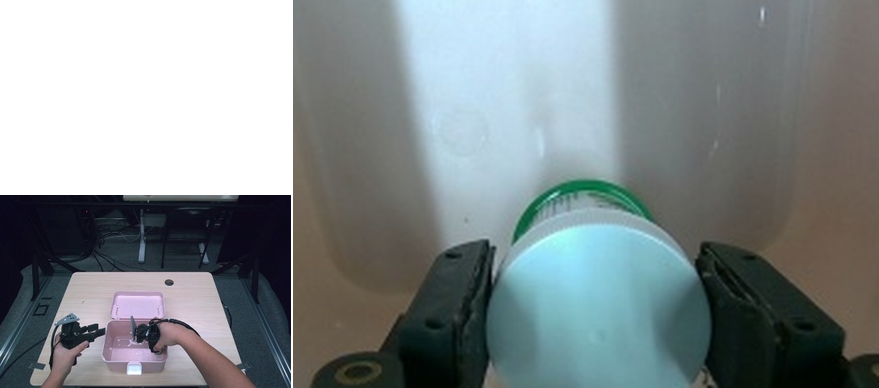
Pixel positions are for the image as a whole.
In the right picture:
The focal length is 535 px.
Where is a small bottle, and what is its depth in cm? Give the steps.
Position in the image: (597, 338)
Opposite edges: (498, 282), (708, 339)
Span in pixels = √((708 − 498)² + (339 − 282)²) = 218 px
Actual span ≈ 3.3 cm
Depth = focal length × actual span / span in pixels = 535 × 3.3 / 218 = 8.1 cm
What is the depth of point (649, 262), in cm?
7.8
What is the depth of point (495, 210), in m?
0.161
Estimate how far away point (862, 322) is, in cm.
18.2
